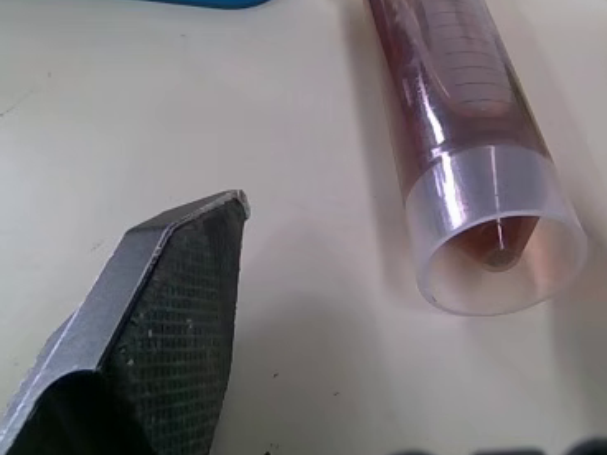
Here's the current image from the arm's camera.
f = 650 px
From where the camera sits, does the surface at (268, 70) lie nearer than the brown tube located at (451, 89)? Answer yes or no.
no
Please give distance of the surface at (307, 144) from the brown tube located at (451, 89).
0.036 m
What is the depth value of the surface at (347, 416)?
0.100 m
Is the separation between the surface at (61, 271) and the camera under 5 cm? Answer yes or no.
no
